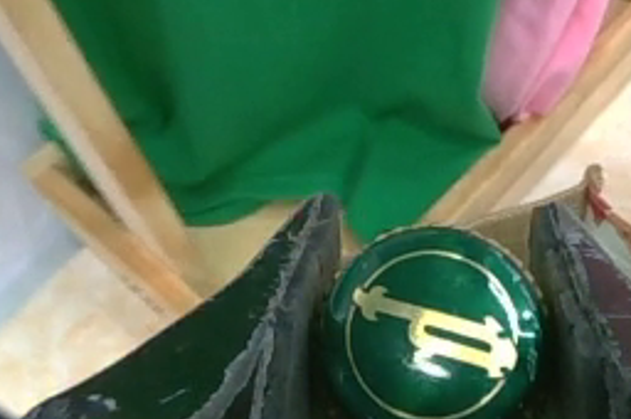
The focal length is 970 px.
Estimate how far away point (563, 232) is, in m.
0.13
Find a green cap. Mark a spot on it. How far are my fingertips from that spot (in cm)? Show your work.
Where the fingertips would meet: at (440, 226), depth ≈ 14.9 cm
Green cap: at (430, 329), depth ≈ 9.5 cm
Ahead = object depth − fingertip depth = 9.5 − 14.9 = -5.4 cm
Right of the fingertips ≈ -0.1 cm
Down from the fingertips ≈ 0.3 cm
Total distance = √(ahead² + right² + down²) = √((-5.4)² + (-0.1)² + 0.3²) = 5.4 cm
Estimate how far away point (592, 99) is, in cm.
59.5
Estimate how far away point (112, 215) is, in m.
0.55
